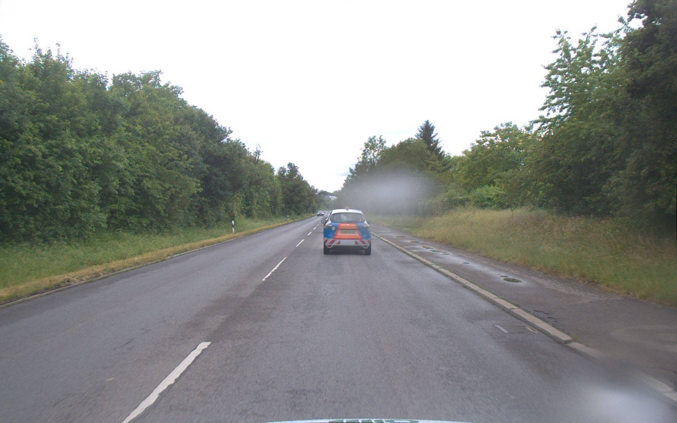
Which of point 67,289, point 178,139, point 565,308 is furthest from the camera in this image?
point 178,139

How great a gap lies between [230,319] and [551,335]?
170 inches

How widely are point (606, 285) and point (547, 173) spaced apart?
44.1 feet

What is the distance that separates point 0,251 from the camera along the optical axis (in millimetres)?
18073

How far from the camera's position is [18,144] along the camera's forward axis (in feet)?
60.9

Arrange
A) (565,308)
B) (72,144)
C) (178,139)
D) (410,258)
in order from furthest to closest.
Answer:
(178,139) > (72,144) > (410,258) > (565,308)

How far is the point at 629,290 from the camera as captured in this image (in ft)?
31.5

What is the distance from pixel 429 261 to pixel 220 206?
3687 cm

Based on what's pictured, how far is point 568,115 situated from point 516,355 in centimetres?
1540

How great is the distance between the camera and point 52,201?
20298mm

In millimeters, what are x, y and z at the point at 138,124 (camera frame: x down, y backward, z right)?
(-5132, -36616, -13222)

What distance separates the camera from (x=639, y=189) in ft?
44.6

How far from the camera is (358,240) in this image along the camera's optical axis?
62.8 feet

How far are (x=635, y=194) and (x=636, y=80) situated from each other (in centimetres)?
249

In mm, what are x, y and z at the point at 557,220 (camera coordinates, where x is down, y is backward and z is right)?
(460, -22482, 8419)

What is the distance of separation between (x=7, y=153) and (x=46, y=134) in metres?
3.28

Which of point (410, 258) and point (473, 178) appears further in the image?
point (473, 178)

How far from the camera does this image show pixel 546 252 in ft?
41.1

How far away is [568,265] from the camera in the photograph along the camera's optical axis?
487 inches

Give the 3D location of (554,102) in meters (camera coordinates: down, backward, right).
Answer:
(-3.75, -21.26, 7.87)

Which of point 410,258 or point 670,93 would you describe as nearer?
point 670,93

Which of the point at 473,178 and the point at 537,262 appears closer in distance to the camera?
the point at 537,262

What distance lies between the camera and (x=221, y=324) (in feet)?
25.2
